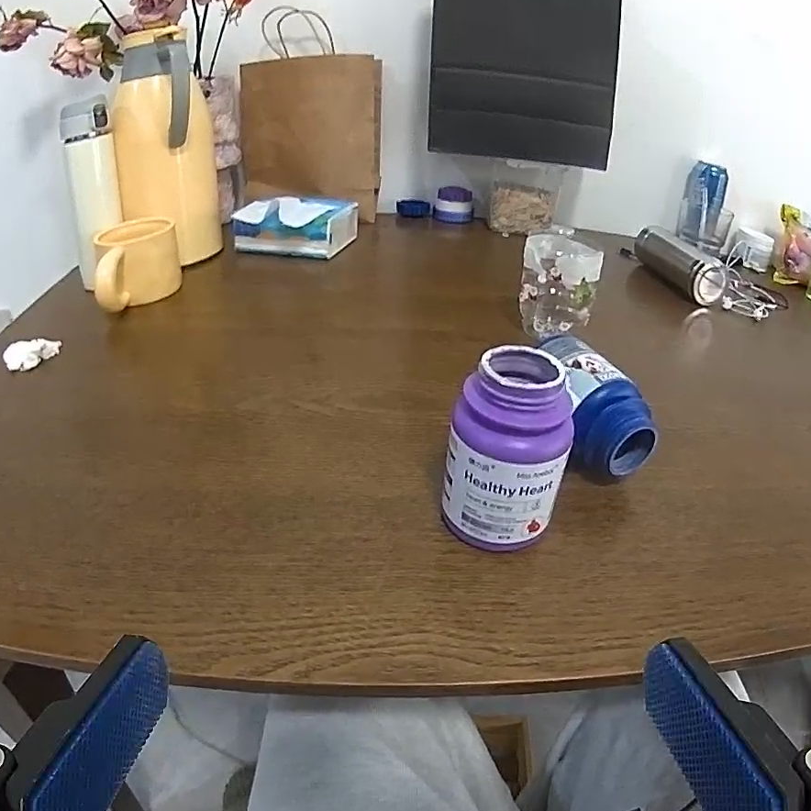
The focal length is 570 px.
Query: Would it be wrong to deny that the purple supplement bottle seen at (511, 428) is to the left of the cup, from the camera's perspective?
A) yes B) no
Result: B)
Query: When adding a border on one side to centre the cup, which side is left without a border, left or right?
A) right B) left
Result: A)
Query: At a constant speed, which of the cup or the purple supplement bottle seen at (511, 428) would the camera reach sooner if heading straight for it?
A) the purple supplement bottle B) the cup
Result: A)
Query: Suppose the cup and the purple supplement bottle seen at (511, 428) traded spots. Would the cup then be farther from the camera than the purple supplement bottle seen at (511, 428)?
A) no B) yes
Result: A)
